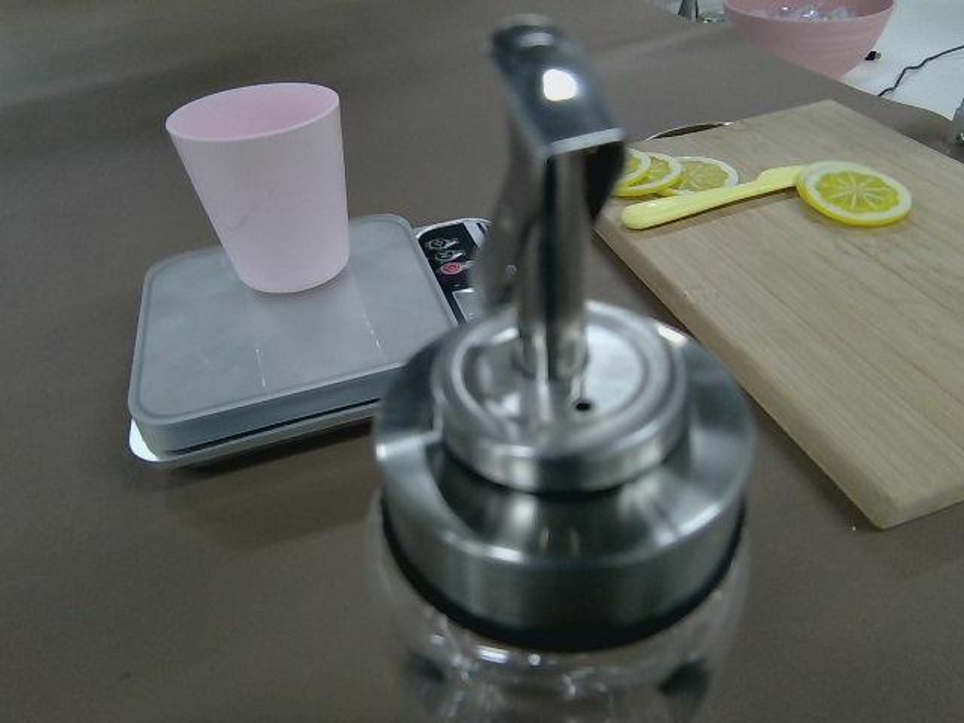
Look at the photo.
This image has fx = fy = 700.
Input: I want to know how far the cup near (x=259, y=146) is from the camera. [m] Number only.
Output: 0.288
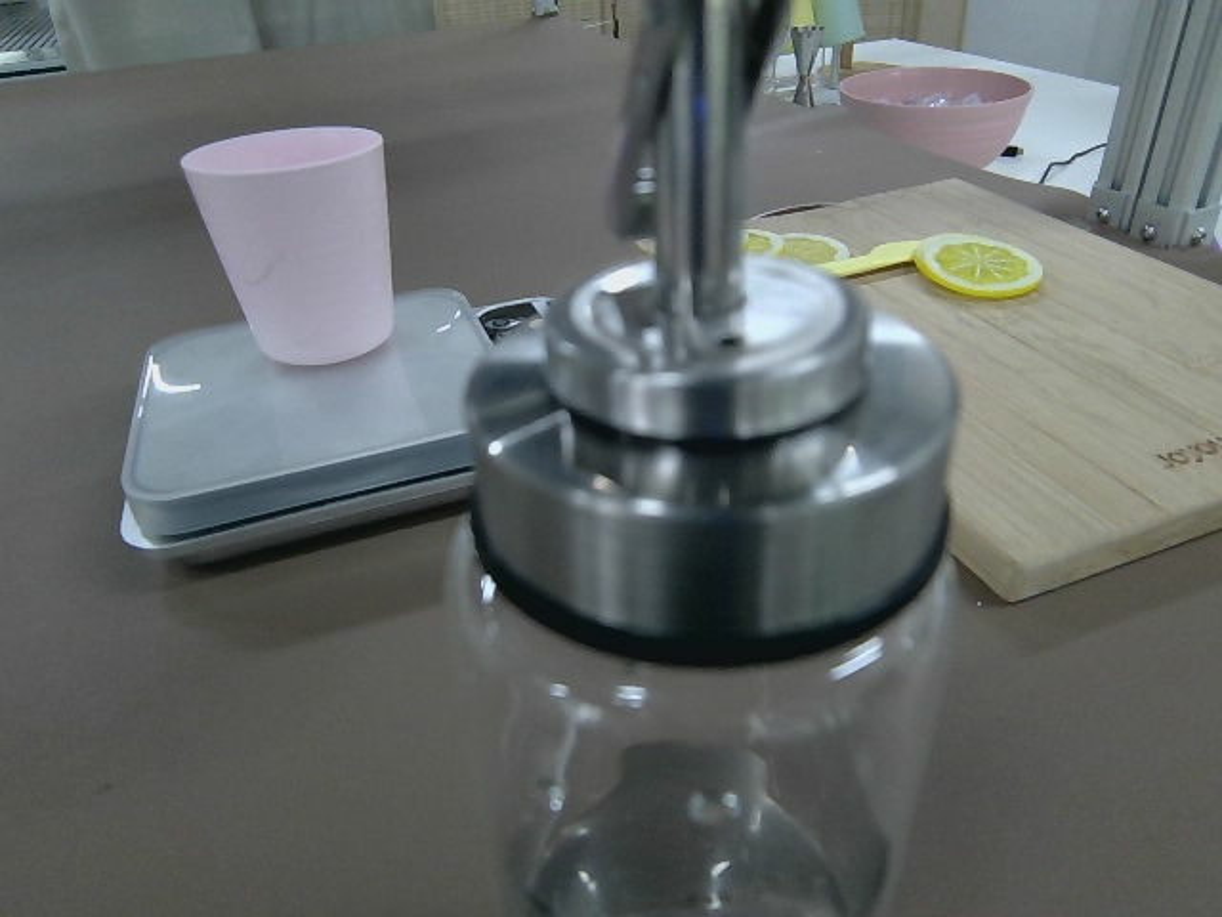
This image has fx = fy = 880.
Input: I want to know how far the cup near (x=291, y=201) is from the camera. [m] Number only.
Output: 0.322
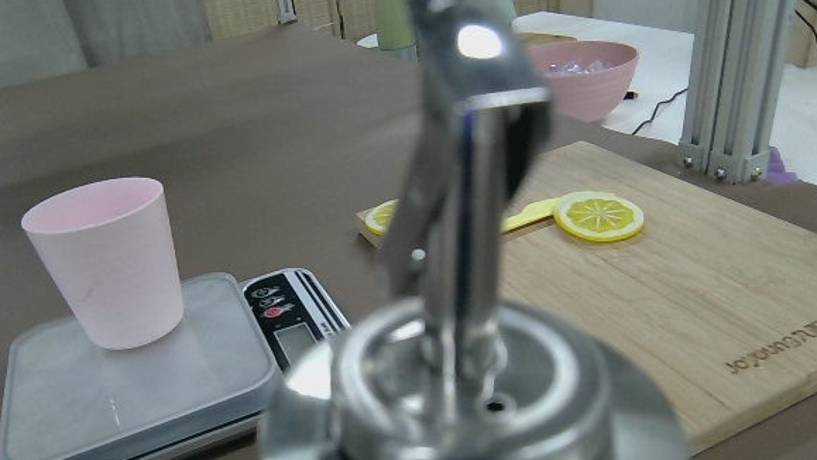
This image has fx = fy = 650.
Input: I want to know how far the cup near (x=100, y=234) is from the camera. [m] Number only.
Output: 0.335
